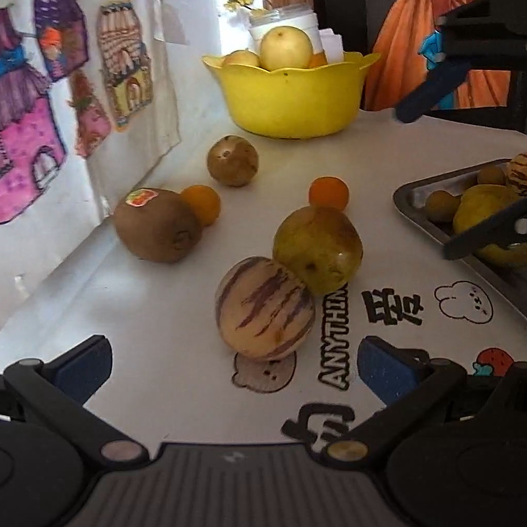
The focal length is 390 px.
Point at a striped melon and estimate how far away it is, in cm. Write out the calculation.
Location: (264, 306)
Edges: (220, 283), (304, 337)
Span in the image = sqrt((304 - 220)^2 + (337 - 283)^2) = 100 px
Real span ≈ 4.7 cm
Depth = focal length * real span / span in the image = 390 * 4.7 / 100 = 18.3 cm
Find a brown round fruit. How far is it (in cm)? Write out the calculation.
Location: (157, 226)
Edges: (129, 193), (184, 256)
Span in the image = sqrt((184 - 129)^2 + (256 - 193)^2) = 84 px
Real span ≈ 5.6 cm
Depth = focal length * real span / span in the image = 390 * 5.6 / 84 = 26.0 cm
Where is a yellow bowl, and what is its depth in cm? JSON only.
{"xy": [284, 102], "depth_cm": 39.3}
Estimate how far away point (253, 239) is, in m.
0.285
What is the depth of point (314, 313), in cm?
17.7
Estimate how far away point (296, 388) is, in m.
0.175
